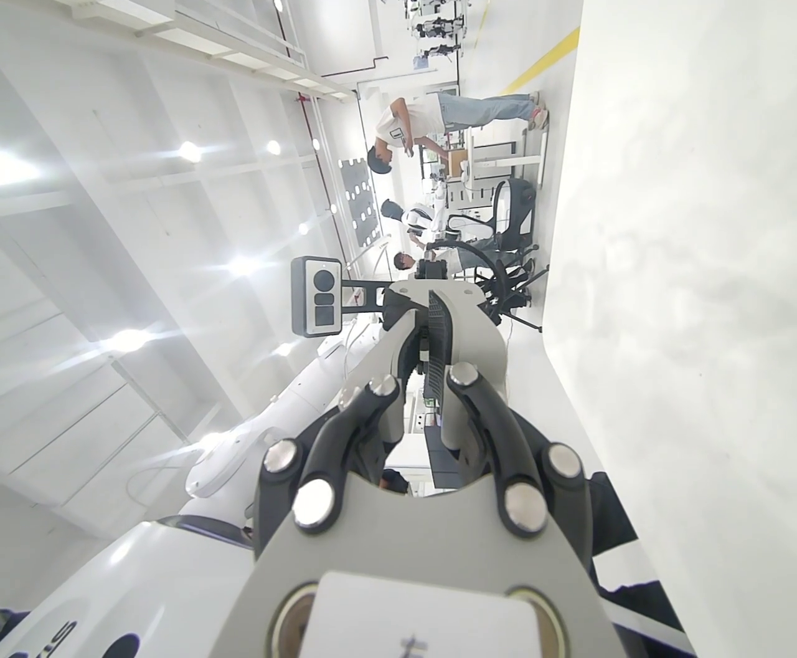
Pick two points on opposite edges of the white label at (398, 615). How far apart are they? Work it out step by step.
Actual size ≈ 3.6 cm
Edge pixels: (311, 615), (535, 615)
Size in the image = 535 − 311 = 224 px
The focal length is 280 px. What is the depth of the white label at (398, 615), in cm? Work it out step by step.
Depth = focal length × actual size / size in the image = 280 × 3.6 / 224 = 4.5 cm
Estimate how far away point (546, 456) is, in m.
0.074
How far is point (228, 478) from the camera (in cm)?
44.0
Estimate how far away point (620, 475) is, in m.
0.283
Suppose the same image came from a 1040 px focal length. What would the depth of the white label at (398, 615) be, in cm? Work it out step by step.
Depth = focal length × actual size / size in the image = 1040 × 3.6 / 224 = 16.7 cm
